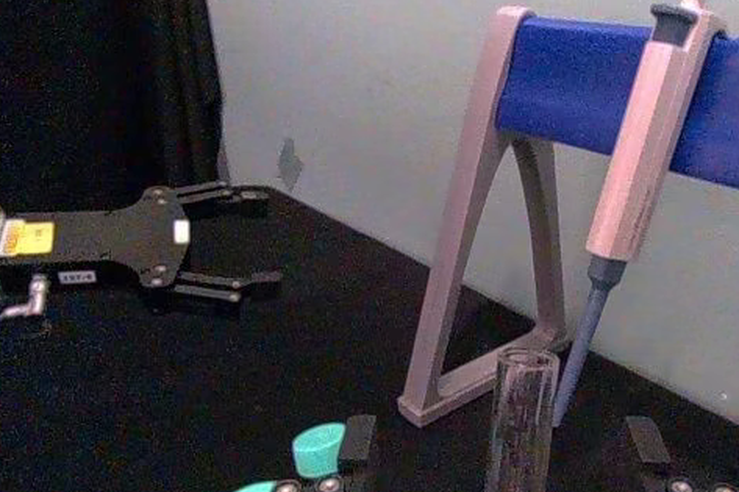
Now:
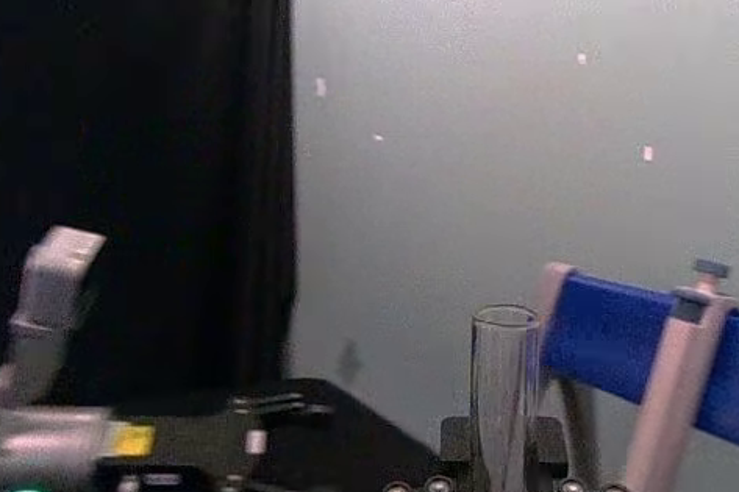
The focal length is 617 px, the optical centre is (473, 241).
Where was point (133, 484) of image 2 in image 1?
[44, 284]
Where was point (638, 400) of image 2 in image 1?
[607, 150]
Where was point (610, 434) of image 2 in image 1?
[569, 207]
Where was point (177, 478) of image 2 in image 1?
[92, 275]
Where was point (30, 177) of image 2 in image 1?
out of view
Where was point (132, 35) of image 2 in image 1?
out of view
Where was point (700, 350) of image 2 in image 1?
[681, 80]
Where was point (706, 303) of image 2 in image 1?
[692, 21]
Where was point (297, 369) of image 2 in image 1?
[235, 177]
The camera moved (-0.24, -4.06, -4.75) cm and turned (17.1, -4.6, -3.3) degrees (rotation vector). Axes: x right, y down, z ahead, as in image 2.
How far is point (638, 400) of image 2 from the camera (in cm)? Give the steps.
Same point in image 1: (607, 150)
Lens distortion: small
Without the rotation = (607, 150) rotated by (-17.1, 4.6, 3.3) degrees = (660, 345)
Shift in y = 345 - 400 = -55 px
Pixels from centre = 345 - 241 = 104 px
Depth = (focal length · move down - pixels from centre · move ahead) / shift = (617 · (-4.06) - 104 · (-4.75)) / (-55) = (-2505.02 - (-494)) / (-55) = -2011.02 / (-55) = 36.6 cm
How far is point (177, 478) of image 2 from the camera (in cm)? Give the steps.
Same point in image 1: (92, 275)
Lens distortion: small
Without the rotation = (92, 275) rotated by (-17.1, 4.6, 3.3) degrees = (132, 441)
Shift in x = 132 - 177 = -45 px
Pixels from centre = 132 - 473 = -341 px
Depth = (focal length · move right - pixels from centre · move ahead) / shift = (617 · (-0.24) - (-341) · (-4.75)) / (-45) = (-148.08 - 1619.75) / (-45) = -1767.83 / (-45) = 39.3 cm
